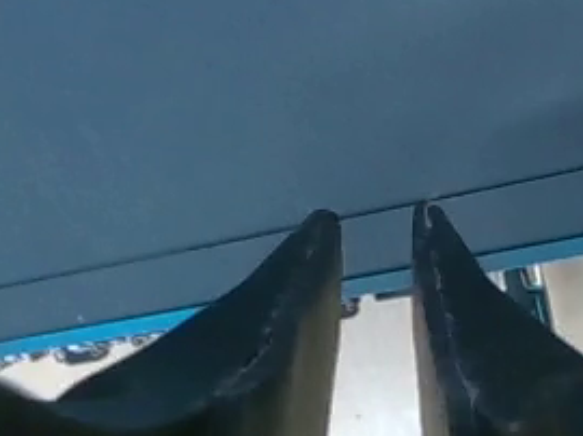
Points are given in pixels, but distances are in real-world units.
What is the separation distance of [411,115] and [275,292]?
0.110 meters

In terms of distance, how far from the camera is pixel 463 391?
0.072m

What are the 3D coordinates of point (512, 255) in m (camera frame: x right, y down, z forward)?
(0.053, 0.009, 0.201)

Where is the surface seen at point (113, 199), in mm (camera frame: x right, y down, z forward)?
(-48, -6, 242)

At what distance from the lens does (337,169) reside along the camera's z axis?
0.703 ft

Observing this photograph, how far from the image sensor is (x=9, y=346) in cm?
26.2

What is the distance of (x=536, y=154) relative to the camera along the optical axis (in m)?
0.196

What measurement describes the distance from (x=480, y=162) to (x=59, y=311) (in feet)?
0.418

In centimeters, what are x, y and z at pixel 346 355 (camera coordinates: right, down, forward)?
(1.8, 4.2, 27.4)

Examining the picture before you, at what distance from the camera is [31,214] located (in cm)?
25.3

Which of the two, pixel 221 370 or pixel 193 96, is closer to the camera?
pixel 221 370

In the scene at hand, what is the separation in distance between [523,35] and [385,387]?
4.94 inches

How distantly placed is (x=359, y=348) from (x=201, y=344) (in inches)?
7.30

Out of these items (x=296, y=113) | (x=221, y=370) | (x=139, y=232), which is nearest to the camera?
(x=221, y=370)

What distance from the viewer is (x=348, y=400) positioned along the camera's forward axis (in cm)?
27.6

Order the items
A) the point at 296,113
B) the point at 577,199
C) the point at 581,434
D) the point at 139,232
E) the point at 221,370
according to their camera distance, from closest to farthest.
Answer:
the point at 581,434 < the point at 221,370 < the point at 577,199 < the point at 296,113 < the point at 139,232

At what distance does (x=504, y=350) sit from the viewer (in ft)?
0.278

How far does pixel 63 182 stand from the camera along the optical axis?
24.7 centimetres

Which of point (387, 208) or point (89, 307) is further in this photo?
point (89, 307)

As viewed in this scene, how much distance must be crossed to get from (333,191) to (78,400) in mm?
148

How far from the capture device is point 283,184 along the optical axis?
8.68 inches

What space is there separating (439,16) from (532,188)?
0.153 ft
